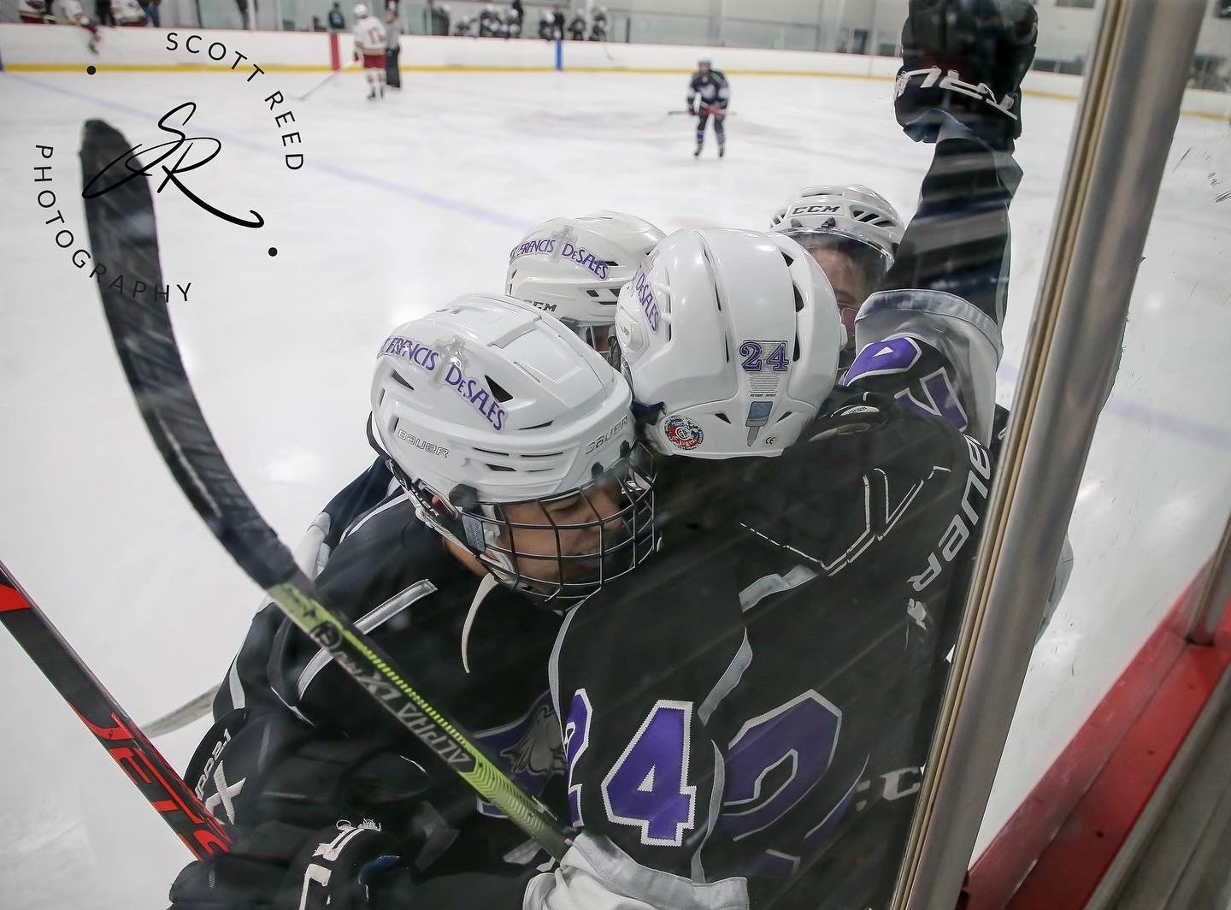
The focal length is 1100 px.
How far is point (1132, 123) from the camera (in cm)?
56.9
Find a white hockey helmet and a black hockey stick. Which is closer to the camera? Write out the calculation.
White hockey helmet: pixel (516, 445), depth: about 100.0 cm
Black hockey stick: pixel (234, 505), depth: about 73.1 cm
Depths: 73.1 < 100.0
Answer: black hockey stick
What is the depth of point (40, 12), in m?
0.685
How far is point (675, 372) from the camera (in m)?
1.199
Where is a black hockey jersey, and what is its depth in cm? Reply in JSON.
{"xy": [420, 637], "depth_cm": 103.6}
